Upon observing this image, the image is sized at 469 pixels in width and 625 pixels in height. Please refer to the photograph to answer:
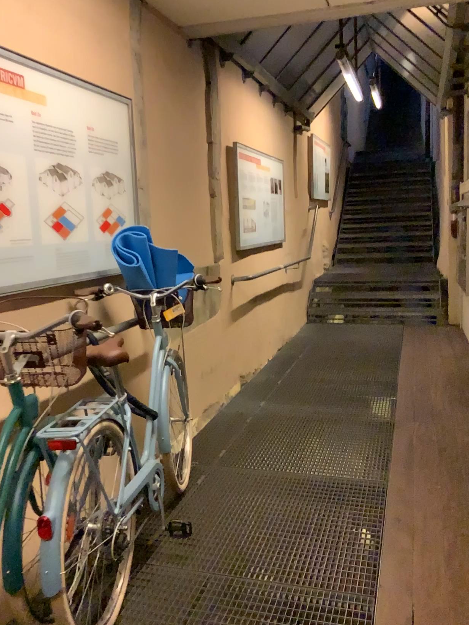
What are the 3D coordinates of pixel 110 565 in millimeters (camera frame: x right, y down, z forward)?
(-423, 865, 2090)

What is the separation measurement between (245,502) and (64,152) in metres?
1.80

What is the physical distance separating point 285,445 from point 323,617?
1541mm

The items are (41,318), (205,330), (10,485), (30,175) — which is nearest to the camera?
(10,485)

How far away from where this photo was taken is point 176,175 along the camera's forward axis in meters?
4.12

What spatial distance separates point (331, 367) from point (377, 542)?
2.48 meters

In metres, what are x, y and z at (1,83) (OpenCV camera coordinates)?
(-0.85, -0.83, 2.19)

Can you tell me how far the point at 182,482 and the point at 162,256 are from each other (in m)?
1.12

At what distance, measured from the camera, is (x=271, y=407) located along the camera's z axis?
4.21 meters

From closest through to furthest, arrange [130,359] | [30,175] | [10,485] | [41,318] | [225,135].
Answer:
[10,485]
[41,318]
[30,175]
[130,359]
[225,135]

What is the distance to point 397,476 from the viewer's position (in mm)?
3121

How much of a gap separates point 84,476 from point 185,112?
3006 mm

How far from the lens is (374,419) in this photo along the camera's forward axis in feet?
13.0

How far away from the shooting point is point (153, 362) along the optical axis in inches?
105

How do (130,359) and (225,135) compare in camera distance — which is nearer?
(130,359)

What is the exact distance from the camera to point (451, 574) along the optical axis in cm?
229

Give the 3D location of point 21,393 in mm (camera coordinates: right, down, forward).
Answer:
(-655, 249, 1869)

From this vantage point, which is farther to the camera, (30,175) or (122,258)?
(122,258)

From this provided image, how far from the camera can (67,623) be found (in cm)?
184

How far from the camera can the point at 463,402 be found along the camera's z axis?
4163 mm

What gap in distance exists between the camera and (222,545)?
256cm

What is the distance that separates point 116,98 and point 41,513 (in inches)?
86.3

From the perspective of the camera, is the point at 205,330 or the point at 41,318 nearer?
the point at 41,318
